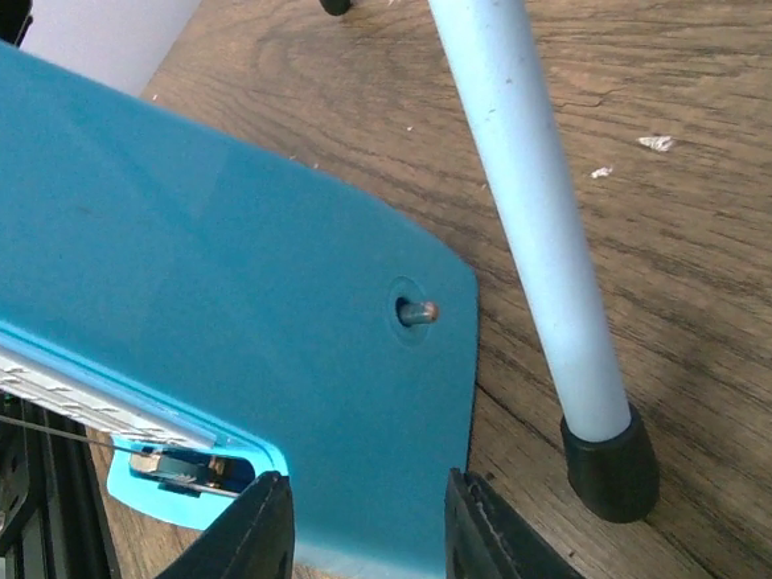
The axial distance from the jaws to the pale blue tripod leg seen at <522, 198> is 16 millimetres.
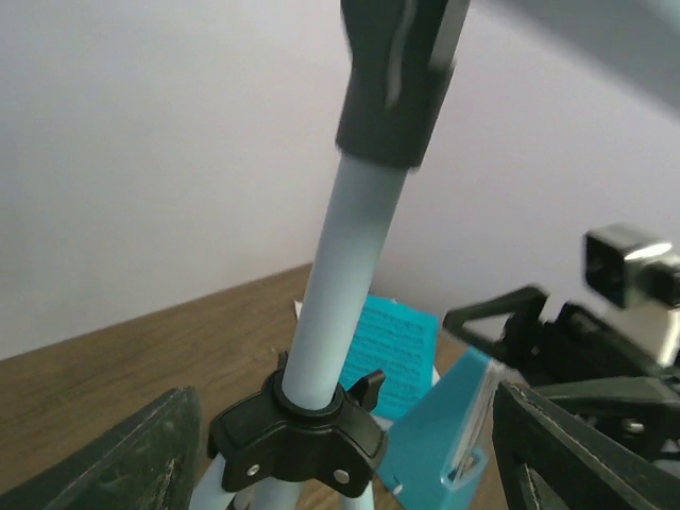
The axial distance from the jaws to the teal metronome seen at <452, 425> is 237 millimetres.
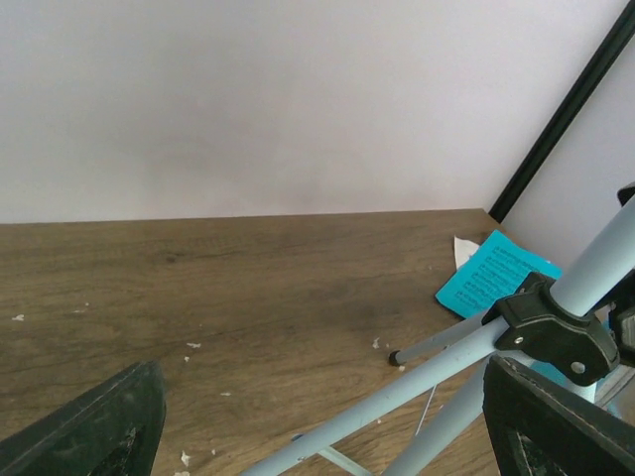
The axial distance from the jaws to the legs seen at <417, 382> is 88 millimetres.
